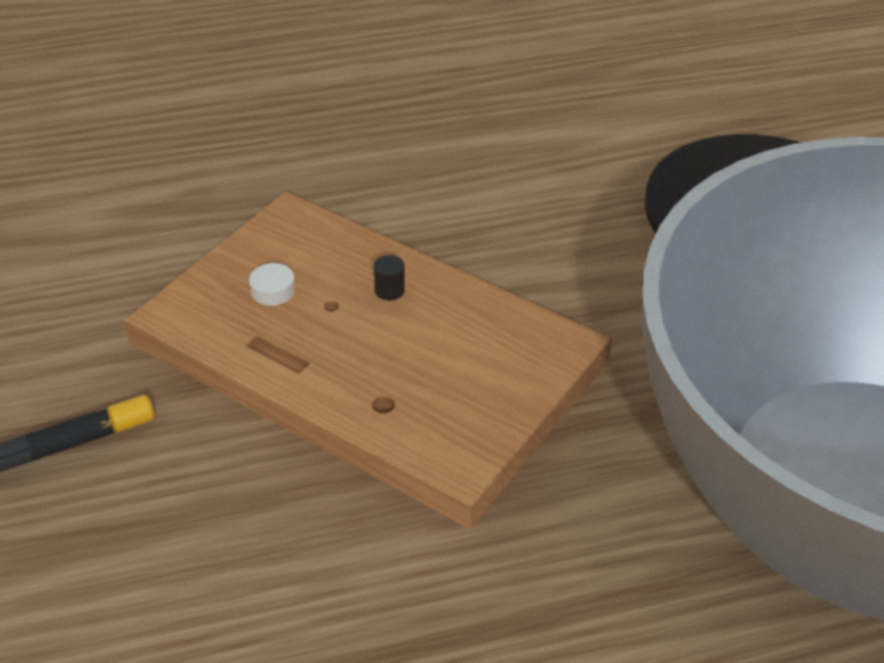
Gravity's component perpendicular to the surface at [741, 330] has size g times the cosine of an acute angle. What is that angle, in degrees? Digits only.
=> 60
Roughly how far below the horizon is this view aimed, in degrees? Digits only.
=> 44
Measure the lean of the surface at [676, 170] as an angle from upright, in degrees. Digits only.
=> 90
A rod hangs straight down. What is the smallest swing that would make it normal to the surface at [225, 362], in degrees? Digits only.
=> 1
